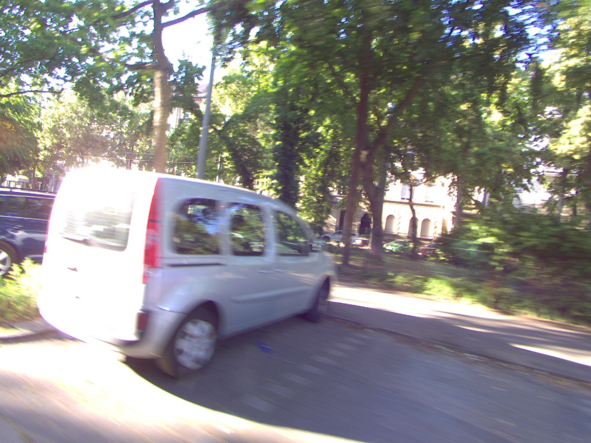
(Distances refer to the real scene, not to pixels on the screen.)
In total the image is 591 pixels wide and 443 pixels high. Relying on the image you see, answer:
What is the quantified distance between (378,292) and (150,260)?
6.38 metres

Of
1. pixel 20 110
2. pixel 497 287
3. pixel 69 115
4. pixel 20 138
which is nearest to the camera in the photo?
pixel 497 287

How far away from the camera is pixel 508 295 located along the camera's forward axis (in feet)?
26.6

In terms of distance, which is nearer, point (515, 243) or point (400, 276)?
point (515, 243)

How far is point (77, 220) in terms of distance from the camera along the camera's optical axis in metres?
3.33

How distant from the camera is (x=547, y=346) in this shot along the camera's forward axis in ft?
18.3

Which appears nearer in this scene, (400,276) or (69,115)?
(400,276)

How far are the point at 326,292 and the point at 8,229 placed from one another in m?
5.32

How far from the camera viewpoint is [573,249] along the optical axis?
305 inches

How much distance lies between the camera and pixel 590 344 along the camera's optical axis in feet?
19.6

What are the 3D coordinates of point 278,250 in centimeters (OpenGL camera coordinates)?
(-21, -33, -432)

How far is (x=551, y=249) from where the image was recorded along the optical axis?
25.9 feet

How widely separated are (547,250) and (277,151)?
35.3 feet

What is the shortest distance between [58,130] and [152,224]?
4415cm

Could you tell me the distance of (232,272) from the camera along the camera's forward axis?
357 centimetres

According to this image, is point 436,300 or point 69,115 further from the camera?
point 69,115

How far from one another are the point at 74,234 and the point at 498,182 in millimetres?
33583

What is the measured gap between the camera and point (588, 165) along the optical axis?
9.20m

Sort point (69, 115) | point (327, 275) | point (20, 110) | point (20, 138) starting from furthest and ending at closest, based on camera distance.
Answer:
point (69, 115) → point (20, 138) → point (20, 110) → point (327, 275)

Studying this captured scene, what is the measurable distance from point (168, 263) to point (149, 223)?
388 mm

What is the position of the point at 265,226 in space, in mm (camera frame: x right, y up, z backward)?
(-356, -54, -4208)

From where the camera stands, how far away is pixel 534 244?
8.03m

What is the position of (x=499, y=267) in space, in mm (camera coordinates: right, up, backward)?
(4682, -1021, -8590)
